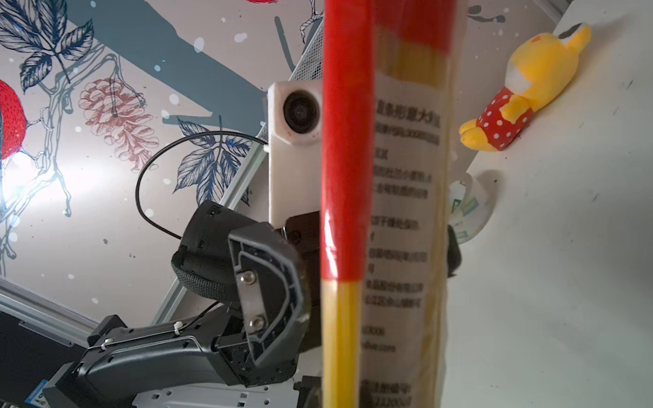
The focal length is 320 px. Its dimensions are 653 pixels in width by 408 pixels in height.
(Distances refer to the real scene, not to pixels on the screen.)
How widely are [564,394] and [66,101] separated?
823 mm

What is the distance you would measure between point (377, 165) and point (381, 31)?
29mm

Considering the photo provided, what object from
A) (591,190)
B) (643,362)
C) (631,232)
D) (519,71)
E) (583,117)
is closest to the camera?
(643,362)

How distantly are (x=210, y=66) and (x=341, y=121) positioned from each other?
62.8cm

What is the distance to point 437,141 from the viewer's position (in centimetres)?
8.1

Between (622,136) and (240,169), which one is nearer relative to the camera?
(622,136)

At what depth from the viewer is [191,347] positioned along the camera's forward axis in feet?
0.964

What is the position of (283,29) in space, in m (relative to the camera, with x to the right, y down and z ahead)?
(-0.079, -0.305, 0.615)

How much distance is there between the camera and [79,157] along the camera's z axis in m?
0.614

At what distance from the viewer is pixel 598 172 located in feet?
1.148

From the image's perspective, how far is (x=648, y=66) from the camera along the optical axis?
0.367 meters

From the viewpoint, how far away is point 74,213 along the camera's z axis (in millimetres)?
626

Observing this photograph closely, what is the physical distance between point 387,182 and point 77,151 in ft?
2.362

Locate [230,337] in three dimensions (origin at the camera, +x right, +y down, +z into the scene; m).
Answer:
(-0.087, 0.115, 0.288)

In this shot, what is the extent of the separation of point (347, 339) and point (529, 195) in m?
0.458

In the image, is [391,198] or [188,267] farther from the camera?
[188,267]

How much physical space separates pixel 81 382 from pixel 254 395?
6.92 inches

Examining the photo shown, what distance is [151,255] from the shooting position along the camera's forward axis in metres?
0.651

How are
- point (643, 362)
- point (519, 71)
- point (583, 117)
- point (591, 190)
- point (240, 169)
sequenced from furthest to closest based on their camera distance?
point (240, 169) > point (519, 71) > point (583, 117) > point (591, 190) > point (643, 362)

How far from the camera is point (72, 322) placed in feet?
2.105

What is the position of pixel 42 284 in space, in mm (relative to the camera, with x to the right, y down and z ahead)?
(-555, 149, 637)

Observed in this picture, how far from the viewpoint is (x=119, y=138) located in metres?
0.616
